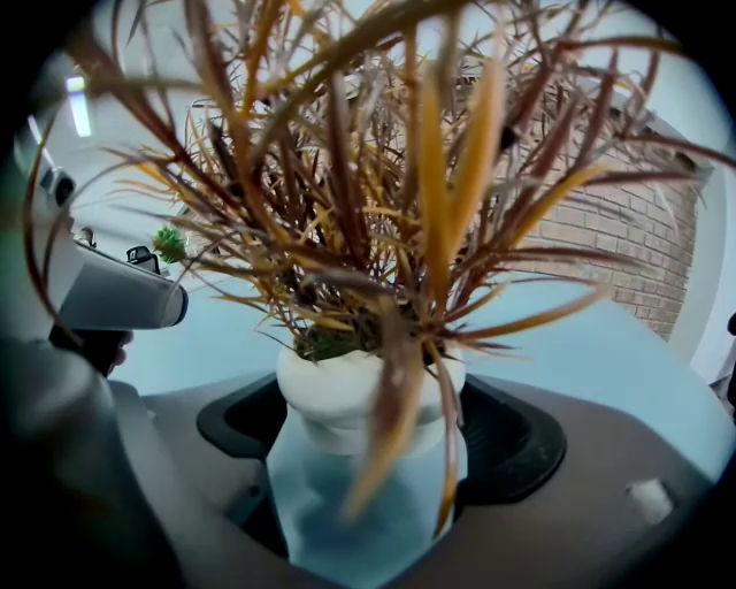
**Question:** What's the camera depth reading for the surface at (x=230, y=336)? Answer in a sentence.
**Answer:** The surface at (x=230, y=336) has a depth from the camera of 8.8 inches.

**Question:** From the camera, how far is the surface at (x=238, y=367)? Answer in a sentence.
**Answer:** The range from the camera to the surface at (x=238, y=367) is 6.6 inches.

**Question:** The surface at (x=238, y=367) and the surface at (x=523, y=342): distance? Answer in a sentence.
**Answer:** The vector from the surface at (x=238, y=367) to the surface at (x=523, y=342) has a length of 13.8 inches.

**Question:** Compute the depth of the surface at (x=519, y=357) in camera coordinates. Answer in a sentence.
**Answer:** The surface at (x=519, y=357) has a depth from the camera of 5.9 inches.

